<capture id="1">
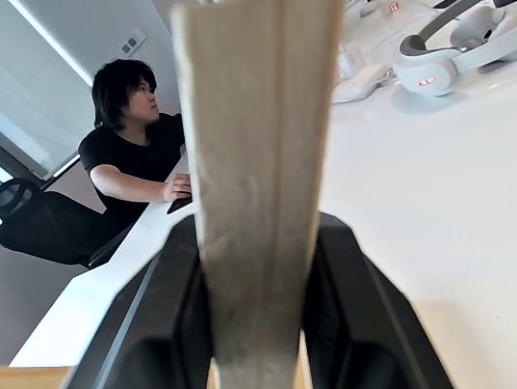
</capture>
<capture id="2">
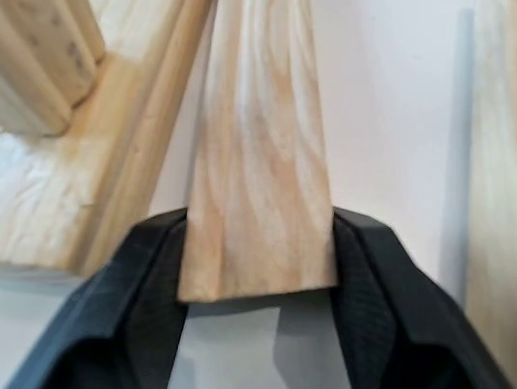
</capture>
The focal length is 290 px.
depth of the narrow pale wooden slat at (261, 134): 0.092 metres
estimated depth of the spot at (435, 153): 0.108 metres
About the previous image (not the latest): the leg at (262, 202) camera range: 0.058 metres
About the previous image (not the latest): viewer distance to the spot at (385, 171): 0.383 metres
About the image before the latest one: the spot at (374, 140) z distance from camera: 0.454 metres
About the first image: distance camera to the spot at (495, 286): 0.214 metres
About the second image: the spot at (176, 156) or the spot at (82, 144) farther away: The spot at (176, 156)
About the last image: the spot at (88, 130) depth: 0.079 metres
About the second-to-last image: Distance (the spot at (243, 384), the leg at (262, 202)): 0.057 metres
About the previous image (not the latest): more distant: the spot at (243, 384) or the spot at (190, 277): The spot at (243, 384)
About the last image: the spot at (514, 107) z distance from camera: 0.092 metres
